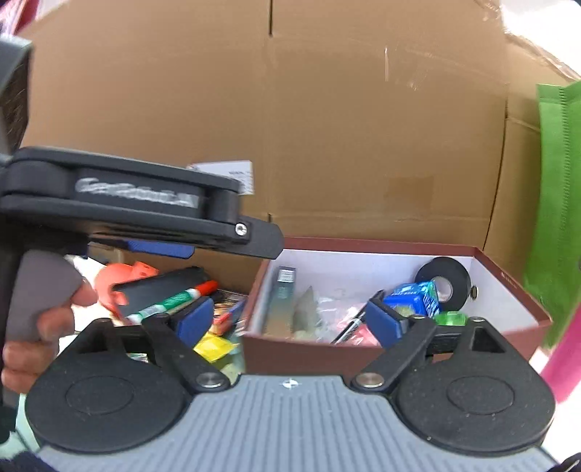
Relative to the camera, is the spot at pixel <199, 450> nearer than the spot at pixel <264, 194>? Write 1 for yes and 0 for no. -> 1
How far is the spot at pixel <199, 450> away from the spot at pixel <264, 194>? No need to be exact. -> Best guess: 29 cm.
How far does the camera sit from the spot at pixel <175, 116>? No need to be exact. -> 27 cm.
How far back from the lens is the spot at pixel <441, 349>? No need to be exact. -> Maybe 8 cm.
